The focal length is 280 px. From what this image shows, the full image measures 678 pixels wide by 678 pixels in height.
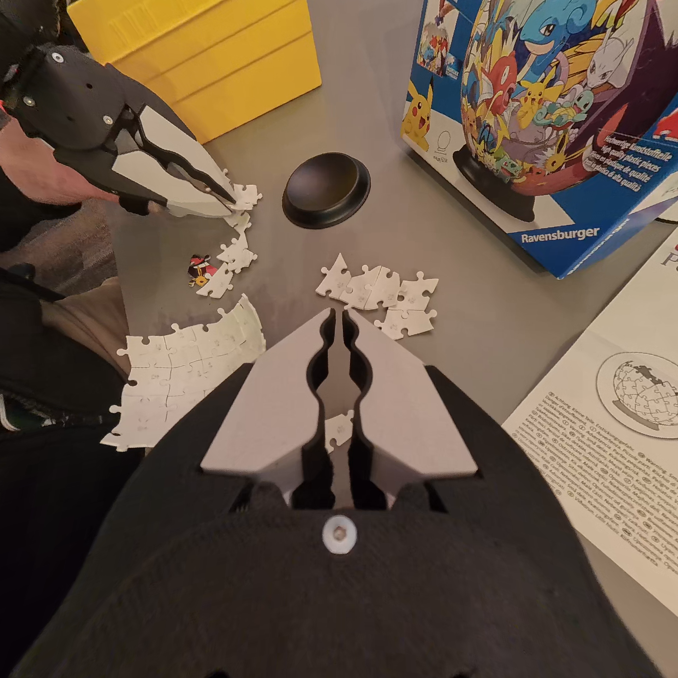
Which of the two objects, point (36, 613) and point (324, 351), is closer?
point (324, 351)

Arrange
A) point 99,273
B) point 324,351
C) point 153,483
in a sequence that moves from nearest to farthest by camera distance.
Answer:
point 153,483 < point 324,351 < point 99,273

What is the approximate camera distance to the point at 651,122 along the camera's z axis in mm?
124

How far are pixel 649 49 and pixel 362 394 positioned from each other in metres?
0.18

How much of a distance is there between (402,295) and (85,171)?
26.1cm

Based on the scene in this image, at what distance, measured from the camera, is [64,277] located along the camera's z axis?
1522 millimetres

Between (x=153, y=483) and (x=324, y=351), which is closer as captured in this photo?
(x=153, y=483)

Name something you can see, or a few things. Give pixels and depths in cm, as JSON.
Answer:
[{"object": "curved shell", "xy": [176, 378], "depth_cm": 24.1}]

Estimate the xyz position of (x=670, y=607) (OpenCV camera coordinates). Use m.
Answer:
(0.159, 0.129, 0.136)

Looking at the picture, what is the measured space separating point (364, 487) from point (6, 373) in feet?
0.92

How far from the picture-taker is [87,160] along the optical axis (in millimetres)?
217

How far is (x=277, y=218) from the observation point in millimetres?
291

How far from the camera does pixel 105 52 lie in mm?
400

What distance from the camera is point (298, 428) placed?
73mm

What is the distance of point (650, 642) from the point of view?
134mm

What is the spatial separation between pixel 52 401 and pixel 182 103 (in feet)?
1.09

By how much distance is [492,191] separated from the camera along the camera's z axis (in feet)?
0.67

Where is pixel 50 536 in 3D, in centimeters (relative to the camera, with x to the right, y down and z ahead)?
(-19.6, 13.4, 19.4)
